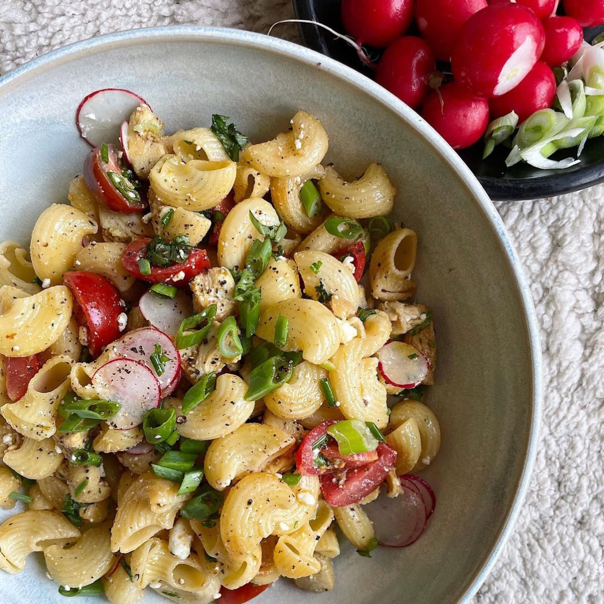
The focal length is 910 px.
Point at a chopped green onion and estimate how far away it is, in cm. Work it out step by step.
Position in the image: (268, 377)
Edges: (245, 396), (290, 360)
Size in the image = sqrt((290 - 245)**2 + (396 - 360)**2) = 58 px
Actual size ~ 1.8 cm
Depth = focal length * actual size / size in the image = 910 * 1.8 / 58 = 28.2 cm
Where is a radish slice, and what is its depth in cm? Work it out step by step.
Position in the image: (105, 114)
Edges: (81, 135), (131, 92)
Size in the image = sqrt((131 - 81)**2 + (135 - 92)**2) = 66 px
Actual size ~ 2.1 cm
Depth = focal length * actual size / size in the image = 910 * 2.1 / 66 = 29.0 cm
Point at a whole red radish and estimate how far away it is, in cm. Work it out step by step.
Position in the image: (497, 49)
Edges: (463, 86), (532, 11)
Size in the image = sqrt((532 - 463)**2 + (86 - 11)**2) = 102 px
Actual size ~ 3.4 cm
Depth = focal length * actual size / size in the image = 910 * 3.4 / 102 = 30.3 cm
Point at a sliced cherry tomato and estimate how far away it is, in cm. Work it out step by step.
Position in the image: (163, 272)
Edges: (121, 258), (209, 267)
Size in the image = sqrt((209 - 121)**2 + (267 - 258)**2) = 88 px
Actual size ~ 2.8 cm
Depth = focal length * actual size / size in the image = 910 * 2.8 / 88 = 29.0 cm
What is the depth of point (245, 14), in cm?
33.8
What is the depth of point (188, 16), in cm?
33.6
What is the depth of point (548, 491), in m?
0.352
